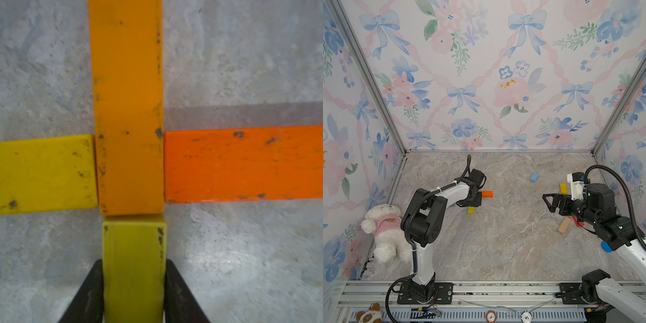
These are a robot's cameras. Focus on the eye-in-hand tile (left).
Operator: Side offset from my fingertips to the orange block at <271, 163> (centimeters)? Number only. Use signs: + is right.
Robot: 5.5
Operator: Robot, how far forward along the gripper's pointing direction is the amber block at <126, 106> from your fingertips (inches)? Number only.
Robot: 0.4
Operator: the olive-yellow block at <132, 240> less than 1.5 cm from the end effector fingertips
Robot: Nope
